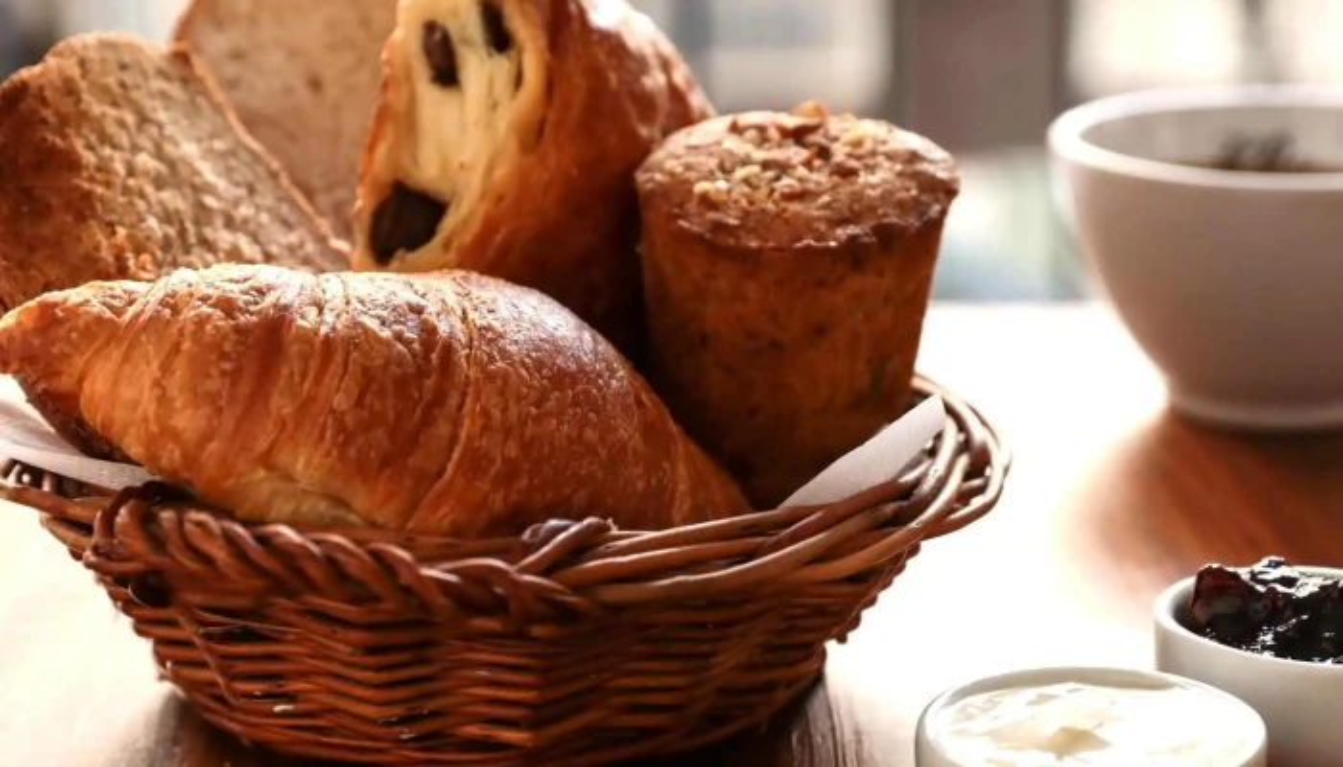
I'm wondering how far the baked goods in basket near [789, 284] is from the chocolate filling near [403, 223]. Round it.
4 in or so.
I'm wondering how far the surface at [1290, 624] is from the surface at [572, 539]. Round it.
6 in or so.
I'm wondering how far the surface at [304, 371] is from the surface at [722, 399]. Round it.
5 in or so.
the depth at the baked goods in basket near [789, 284]? Round it.
Roughly 22 in.
Need depth of the surface at [572, 539] from the camera. Round it.
Depth: 19 in.
The chocolate filling near [403, 223] farther than the surface at [304, 371] by? Round it.
About 4 in.
Estimate depth: the surface at [722, 399]. Round it.
About 23 in from the camera.
